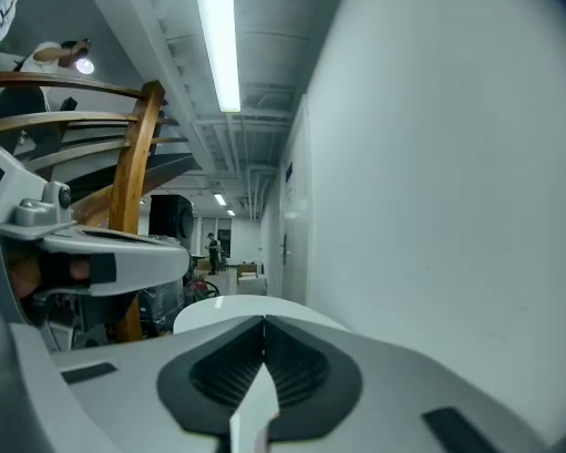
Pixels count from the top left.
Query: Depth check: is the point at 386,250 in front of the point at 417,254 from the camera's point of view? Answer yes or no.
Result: no
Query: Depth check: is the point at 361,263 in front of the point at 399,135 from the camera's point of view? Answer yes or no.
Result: no
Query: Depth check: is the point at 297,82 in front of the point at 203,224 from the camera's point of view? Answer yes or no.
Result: yes
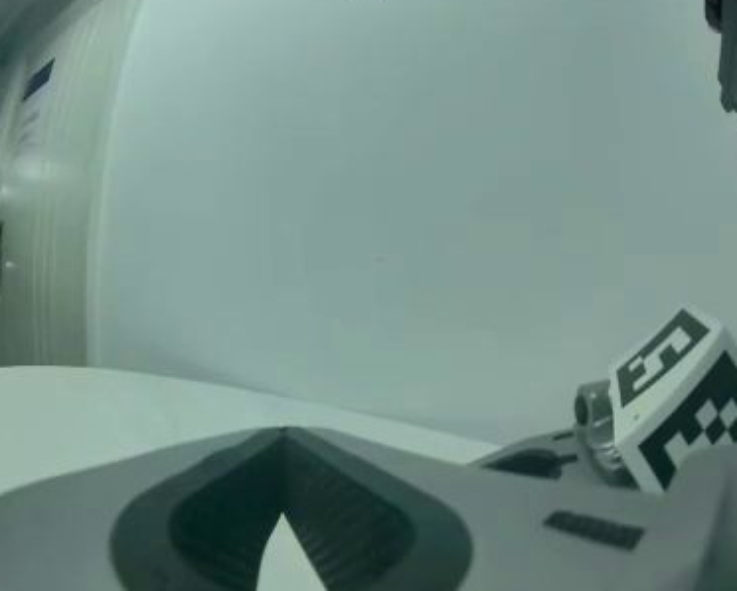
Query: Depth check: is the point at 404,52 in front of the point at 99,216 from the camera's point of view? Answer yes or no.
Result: yes
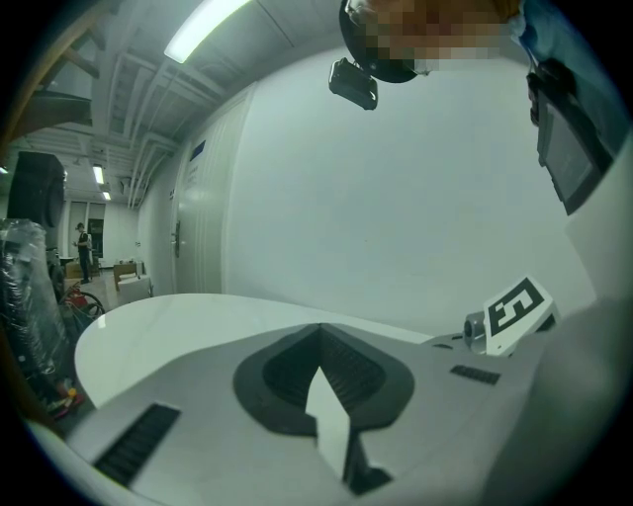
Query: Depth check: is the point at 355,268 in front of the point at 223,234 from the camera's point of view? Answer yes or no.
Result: yes
